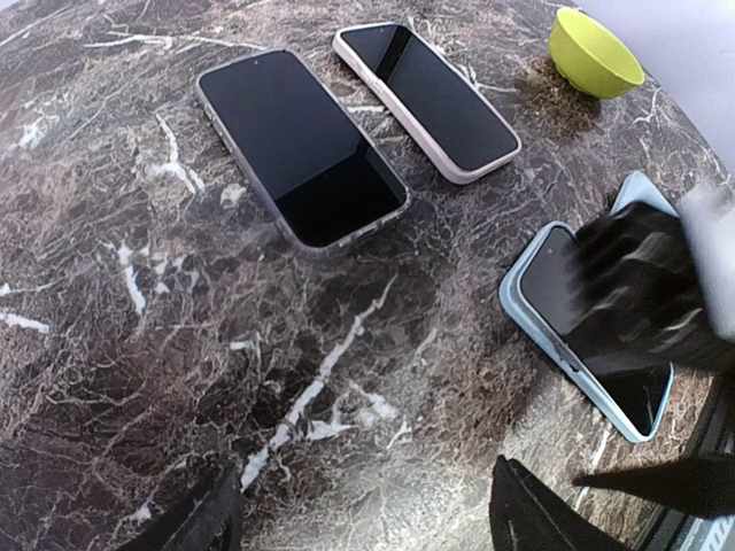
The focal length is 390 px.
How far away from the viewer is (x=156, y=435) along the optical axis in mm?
153

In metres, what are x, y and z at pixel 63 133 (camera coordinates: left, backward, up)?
(0.191, -0.194, 0.093)

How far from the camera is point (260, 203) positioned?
8.09 inches

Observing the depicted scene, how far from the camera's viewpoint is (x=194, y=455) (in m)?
0.154

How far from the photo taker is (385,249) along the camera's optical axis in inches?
8.32

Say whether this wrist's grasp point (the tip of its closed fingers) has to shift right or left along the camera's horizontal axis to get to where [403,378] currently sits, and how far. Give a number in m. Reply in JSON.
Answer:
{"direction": "right", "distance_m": 0.020}

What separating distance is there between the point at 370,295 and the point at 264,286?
0.174 ft

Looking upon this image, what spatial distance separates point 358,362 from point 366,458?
0.047 meters

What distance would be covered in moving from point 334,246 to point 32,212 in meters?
0.180

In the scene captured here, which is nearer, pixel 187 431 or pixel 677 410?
pixel 187 431

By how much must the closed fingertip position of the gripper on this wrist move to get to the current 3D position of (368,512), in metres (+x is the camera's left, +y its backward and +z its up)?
(-0.002, -0.068, -0.055)

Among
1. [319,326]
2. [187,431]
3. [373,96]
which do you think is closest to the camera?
[187,431]

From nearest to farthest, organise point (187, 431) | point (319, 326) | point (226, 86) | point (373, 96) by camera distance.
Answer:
1. point (187, 431)
2. point (319, 326)
3. point (226, 86)
4. point (373, 96)

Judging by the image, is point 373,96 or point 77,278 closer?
point 77,278

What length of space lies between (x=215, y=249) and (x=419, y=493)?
0.157 meters

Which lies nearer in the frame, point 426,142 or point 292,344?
point 292,344

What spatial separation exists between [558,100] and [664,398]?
271 millimetres

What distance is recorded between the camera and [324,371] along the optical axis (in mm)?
181

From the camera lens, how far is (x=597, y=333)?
0.181 metres

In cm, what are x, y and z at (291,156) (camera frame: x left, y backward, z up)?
(3.7, -20.8, 6.6)

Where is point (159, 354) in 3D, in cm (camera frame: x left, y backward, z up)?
(9.3, -16.7, -3.6)

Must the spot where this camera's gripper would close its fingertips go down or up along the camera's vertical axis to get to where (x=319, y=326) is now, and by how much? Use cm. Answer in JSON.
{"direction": "up", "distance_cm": 3.0}

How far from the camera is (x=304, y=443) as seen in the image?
16.7 centimetres

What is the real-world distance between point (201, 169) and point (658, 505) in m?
0.374

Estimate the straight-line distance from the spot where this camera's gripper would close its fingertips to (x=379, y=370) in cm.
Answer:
9.5

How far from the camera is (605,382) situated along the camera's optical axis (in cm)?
20.2

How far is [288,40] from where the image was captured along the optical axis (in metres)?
0.260
